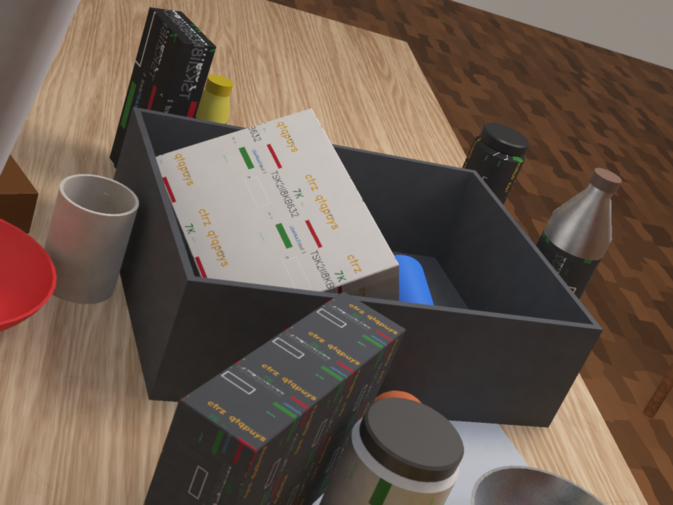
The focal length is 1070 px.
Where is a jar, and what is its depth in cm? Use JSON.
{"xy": [397, 457], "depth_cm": 73.1}
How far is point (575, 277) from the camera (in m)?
1.116
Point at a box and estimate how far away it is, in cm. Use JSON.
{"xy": [277, 413], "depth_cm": 65.9}
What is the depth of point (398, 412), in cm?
77.5
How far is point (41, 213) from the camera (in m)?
1.060
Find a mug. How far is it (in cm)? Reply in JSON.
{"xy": [90, 236], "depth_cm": 91.9}
